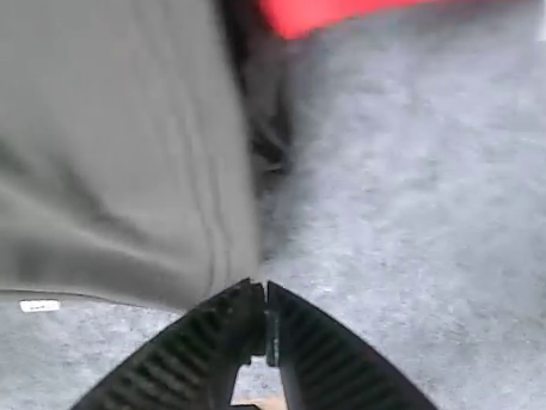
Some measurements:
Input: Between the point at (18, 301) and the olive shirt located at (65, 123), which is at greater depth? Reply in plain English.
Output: Between the point at (18, 301) and the olive shirt located at (65, 123), the object deeper in the scene is the point at (18, 301).
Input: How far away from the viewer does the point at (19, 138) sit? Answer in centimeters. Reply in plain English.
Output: Along the camera's viewing axis, the point at (19, 138) is 18.0cm out.
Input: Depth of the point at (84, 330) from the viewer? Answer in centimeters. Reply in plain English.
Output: Seen from the camera, the point at (84, 330) lies at a depth of 23.8cm.
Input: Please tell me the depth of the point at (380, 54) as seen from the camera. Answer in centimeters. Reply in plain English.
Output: Relative to the camera, the point at (380, 54) sits at a depth of 16.0cm.
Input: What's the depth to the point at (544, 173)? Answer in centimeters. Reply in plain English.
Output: From the viewpoint of this photo, the point at (544, 173) is 17.7cm away.
